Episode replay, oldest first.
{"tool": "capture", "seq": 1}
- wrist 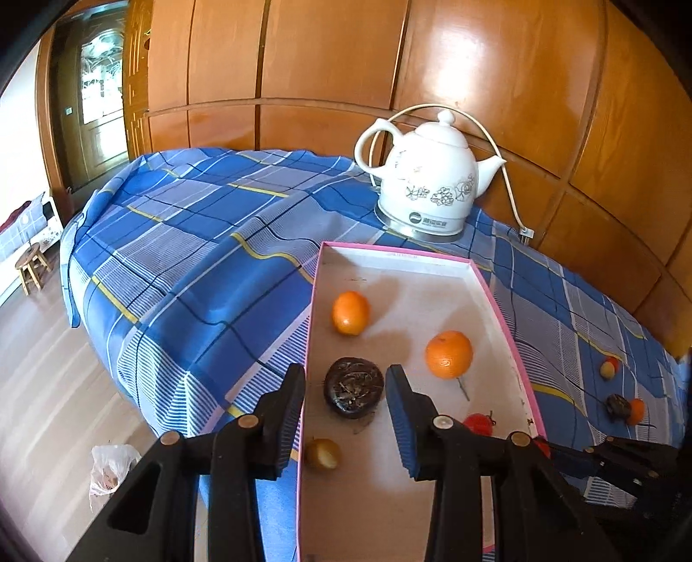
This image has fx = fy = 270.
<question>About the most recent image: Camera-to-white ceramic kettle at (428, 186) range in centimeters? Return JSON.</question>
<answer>{"estimate_cm": 31.9}</answer>
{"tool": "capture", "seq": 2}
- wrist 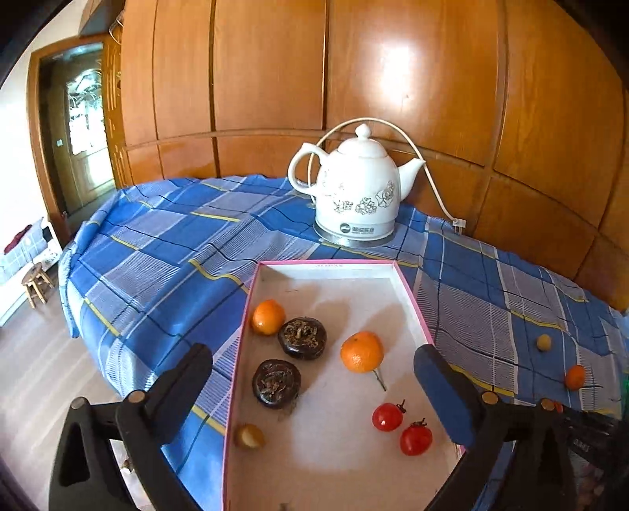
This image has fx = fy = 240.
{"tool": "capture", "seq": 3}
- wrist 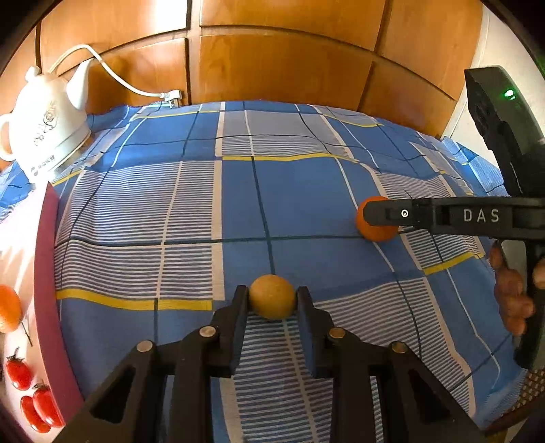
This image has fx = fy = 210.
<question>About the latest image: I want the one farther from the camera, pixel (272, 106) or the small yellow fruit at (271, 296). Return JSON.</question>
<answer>{"estimate": "pixel (272, 106)"}</answer>
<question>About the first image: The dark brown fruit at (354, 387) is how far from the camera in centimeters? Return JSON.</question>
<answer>{"estimate_cm": 17.5}</answer>
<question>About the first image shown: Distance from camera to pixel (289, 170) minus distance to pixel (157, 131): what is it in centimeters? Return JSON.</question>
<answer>{"estimate_cm": -24.2}</answer>
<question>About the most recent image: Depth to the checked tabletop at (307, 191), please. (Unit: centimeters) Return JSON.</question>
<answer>{"estimate_cm": 19.2}</answer>
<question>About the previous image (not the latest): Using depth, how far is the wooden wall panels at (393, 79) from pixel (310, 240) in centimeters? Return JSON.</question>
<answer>{"estimate_cm": 39.0}</answer>
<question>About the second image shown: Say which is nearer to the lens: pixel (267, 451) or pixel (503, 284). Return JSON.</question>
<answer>{"estimate": "pixel (267, 451)"}</answer>
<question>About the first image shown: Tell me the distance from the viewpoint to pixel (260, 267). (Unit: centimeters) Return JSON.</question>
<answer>{"estimate_cm": 26.6}</answer>
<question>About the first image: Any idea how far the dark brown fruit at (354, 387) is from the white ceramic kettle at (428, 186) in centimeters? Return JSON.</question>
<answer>{"estimate_cm": 27.8}</answer>
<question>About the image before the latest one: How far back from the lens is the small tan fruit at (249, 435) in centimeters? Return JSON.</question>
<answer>{"estimate_cm": 14.9}</answer>
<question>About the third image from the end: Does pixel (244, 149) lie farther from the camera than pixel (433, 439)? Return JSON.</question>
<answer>{"estimate": true}</answer>
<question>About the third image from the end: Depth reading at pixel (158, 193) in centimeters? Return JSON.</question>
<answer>{"estimate_cm": 42.8}</answer>
